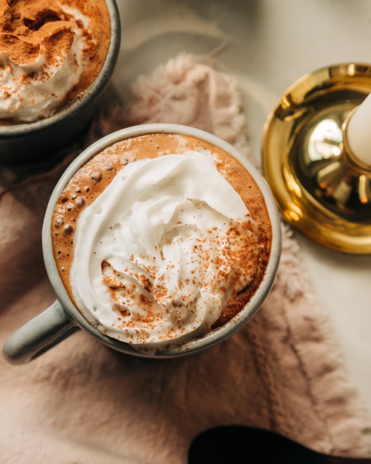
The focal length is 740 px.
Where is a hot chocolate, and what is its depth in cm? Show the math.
Pixel: (161, 239)
Opposite edges: (57, 267), (266, 208)
Apparent span = √((266 − 57)² + (267 − 208)²) = 217 px
Real span ≈ 8.1 cm
Distance from the camera = focal length × real span / apparent span = 740 × 8.1 / 217 = 27.6 cm
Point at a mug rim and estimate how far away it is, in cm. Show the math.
Pixel: (212, 333)
Opposite edges: (60, 177), (260, 305)
Apparent span = √((260 − 60)² + (305 − 177)²) = 237 px
Real span ≈ 9.1 cm
Distance from the camera = focal length × real span / apparent span = 740 × 9.1 / 237 = 28.4 cm
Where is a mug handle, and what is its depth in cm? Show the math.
Pixel: (38, 334)
Opposite edges: (5, 357), (66, 315)
Apparent span = √((66 − 5)² + (357 − 315)²) = 74 px
Real span ≈ 2.9 cm
Distance from the camera = focal length × real span / apparent span = 740 × 2.9 / 74 = 29.0 cm
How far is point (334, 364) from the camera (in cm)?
35.0
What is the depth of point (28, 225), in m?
0.348
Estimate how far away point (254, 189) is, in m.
0.288
